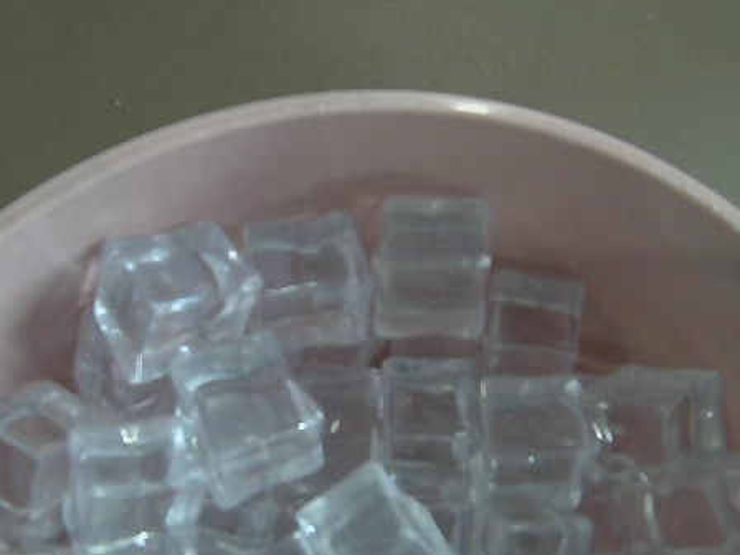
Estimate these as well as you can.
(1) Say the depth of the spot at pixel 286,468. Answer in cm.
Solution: 14.7 cm
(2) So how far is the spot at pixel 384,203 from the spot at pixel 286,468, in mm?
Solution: 55 mm
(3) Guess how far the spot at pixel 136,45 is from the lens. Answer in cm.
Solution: 21.7 cm
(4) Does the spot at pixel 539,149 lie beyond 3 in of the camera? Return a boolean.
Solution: true
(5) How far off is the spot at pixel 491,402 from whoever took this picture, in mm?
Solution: 162 mm
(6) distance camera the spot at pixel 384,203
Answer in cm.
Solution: 15.2 cm
